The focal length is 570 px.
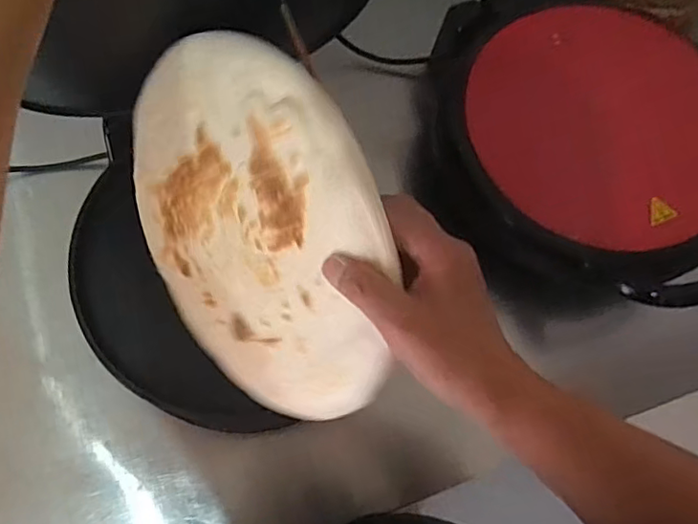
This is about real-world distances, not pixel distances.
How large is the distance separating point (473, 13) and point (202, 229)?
41.2 centimetres

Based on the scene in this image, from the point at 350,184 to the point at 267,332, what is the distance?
0.171 metres

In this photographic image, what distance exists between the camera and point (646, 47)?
0.615 meters

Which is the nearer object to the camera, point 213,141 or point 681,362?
point 213,141

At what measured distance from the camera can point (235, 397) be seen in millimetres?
514

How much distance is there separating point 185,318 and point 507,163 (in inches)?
18.35

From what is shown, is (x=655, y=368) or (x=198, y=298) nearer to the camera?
(x=198, y=298)

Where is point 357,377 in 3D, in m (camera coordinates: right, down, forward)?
(0.003, 0.077, 0.388)

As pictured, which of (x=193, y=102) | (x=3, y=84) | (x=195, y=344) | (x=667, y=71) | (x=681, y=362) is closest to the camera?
(x=3, y=84)

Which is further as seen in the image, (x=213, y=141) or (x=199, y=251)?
(x=199, y=251)

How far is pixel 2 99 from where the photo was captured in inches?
6.59

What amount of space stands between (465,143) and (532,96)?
159 mm

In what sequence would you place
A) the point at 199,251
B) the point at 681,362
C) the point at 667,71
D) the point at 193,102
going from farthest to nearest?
the point at 681,362
the point at 667,71
the point at 199,251
the point at 193,102

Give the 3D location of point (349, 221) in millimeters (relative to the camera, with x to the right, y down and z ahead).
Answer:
(-1, -23, 338)

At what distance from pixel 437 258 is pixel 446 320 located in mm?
40

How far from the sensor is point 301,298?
0.401m

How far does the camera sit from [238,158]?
0.387 meters

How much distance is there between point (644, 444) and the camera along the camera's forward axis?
0.333m

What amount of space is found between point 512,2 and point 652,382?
1.659 feet

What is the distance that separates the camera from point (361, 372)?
1.254ft

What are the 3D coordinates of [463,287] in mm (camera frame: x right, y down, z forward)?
(62, 14, 335)

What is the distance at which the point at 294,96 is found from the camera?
334 mm

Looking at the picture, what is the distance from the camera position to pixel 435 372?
0.319 meters
